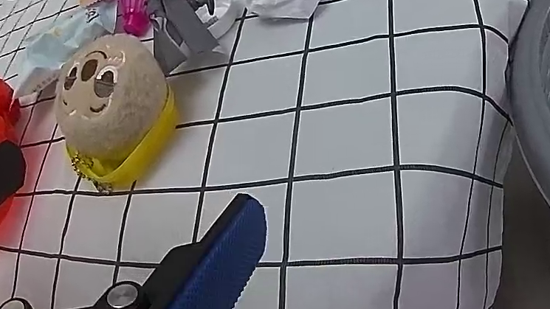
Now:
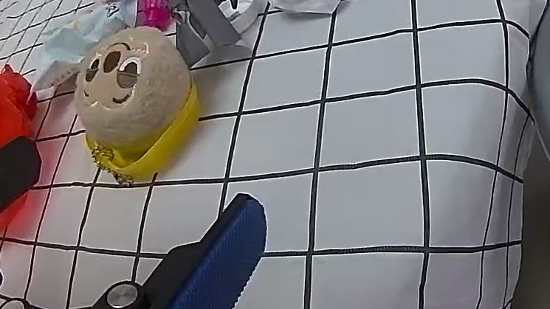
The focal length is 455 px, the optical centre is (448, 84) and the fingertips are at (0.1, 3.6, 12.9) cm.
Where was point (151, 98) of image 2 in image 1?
[128, 108]
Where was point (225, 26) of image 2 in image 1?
[202, 32]
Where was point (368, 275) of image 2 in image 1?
[340, 287]
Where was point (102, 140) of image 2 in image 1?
[81, 148]
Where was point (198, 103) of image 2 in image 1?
[175, 111]
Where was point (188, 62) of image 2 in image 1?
[165, 69]
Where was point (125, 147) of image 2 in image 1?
[104, 155]
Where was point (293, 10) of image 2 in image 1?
[269, 15]
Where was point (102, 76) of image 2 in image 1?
[80, 84]
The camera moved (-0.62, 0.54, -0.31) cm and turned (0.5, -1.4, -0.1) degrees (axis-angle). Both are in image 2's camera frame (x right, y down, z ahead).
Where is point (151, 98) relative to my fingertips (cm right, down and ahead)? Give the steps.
In image 1: (128, 108)
Lens distortion: too large to triangulate
Depth ≈ 18.0 cm
Right of the camera ≈ -13.9 cm
Down from the camera ≈ 0.7 cm
From the fingertips = (right, down, depth) - fingertips = (-13.9, 0.7, 18.0) - (0.1, 3.6, 12.9) = (-14.0, -2.9, 5.1) cm
If I closed now, would that point be between the fingertips? no
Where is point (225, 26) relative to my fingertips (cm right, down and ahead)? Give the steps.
In image 1: (202, 32)
Lens distortion: large, but it mostly cancels out here
Without the rotation = (202, 32) rotated by (-0.5, 1.4, 0.1) degrees = (216, 36)
Shift in y = 36 - 26 = 10 px
Pixels from centre = 36 - 84 = -48 px
Depth = (focal length × move down - pixels from centre × move ahead) / shift = (455 × 0.54 - (-48) × (-0.31)) / 10 = (245.7 - 14.88) / 10 = 230.82 / 10 = 23.1 cm
Right of the camera ≈ -12.5 cm
Down from the camera ≈ -3.3 cm
From the fingertips = (right, down, depth) - fingertips = (-12.5, -3.3, 23.1) - (0.1, 3.6, 12.9) = (-12.6, -6.9, 10.2) cm
If I closed now, would that point be between the fingertips? no
